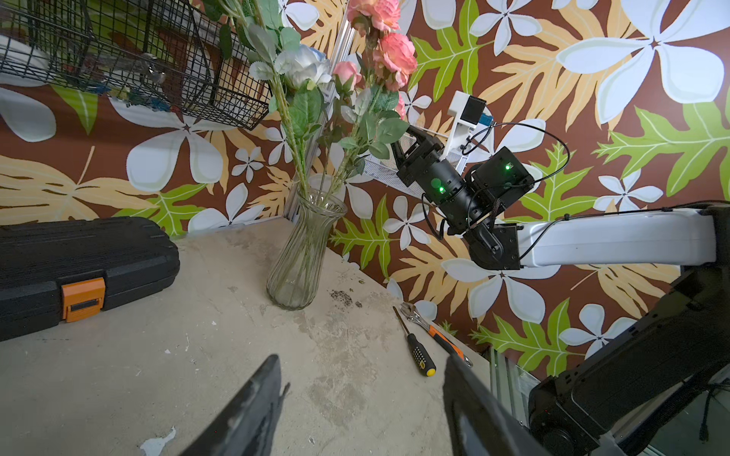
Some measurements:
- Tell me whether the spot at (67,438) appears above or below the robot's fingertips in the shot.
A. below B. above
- A
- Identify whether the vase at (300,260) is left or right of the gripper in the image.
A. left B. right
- A
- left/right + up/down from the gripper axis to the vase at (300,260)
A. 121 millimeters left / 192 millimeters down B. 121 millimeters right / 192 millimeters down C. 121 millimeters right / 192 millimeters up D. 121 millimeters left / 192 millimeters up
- A
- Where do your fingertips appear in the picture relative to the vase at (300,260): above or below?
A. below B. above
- A
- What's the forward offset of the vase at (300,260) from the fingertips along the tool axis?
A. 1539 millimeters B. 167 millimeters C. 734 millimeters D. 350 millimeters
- D
